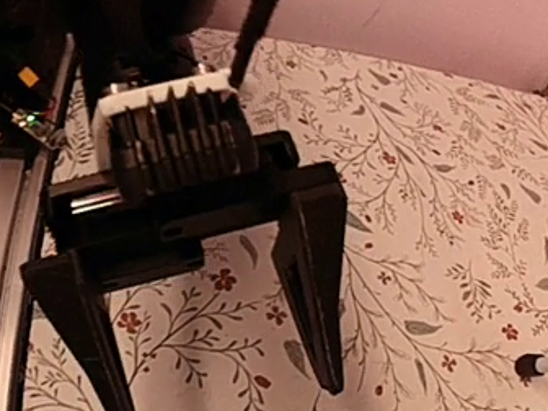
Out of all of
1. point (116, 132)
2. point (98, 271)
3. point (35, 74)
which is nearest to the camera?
point (116, 132)

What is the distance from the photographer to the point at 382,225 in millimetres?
485

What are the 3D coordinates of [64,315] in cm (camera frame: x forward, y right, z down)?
(18.3, -7.3, 3.8)

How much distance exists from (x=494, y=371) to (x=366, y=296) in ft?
0.406

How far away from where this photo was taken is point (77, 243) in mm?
204

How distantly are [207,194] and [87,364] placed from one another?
0.250 ft

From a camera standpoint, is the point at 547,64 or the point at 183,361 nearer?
the point at 183,361

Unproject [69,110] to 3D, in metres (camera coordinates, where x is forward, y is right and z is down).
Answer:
(0.476, -0.184, -0.088)

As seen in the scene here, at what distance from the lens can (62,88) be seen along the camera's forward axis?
0.495 meters

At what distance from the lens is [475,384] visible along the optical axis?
0.397 m

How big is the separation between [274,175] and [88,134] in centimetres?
30.3

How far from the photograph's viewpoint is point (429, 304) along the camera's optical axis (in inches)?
17.24

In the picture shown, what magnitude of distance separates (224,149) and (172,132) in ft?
0.042

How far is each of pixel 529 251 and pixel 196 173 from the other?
48.1cm

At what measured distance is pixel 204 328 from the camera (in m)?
0.369

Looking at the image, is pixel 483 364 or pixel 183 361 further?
pixel 483 364

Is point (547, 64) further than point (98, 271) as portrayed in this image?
Yes

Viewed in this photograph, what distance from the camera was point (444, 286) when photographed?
456 millimetres

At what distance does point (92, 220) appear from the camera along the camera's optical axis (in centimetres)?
20.2

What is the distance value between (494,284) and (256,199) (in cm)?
34.8

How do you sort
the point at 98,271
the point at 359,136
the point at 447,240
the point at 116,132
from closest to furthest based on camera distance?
the point at 116,132 < the point at 98,271 < the point at 447,240 < the point at 359,136

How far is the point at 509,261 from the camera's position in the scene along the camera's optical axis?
1.644ft

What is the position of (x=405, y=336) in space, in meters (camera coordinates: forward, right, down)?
(0.410, 0.101, 0.099)
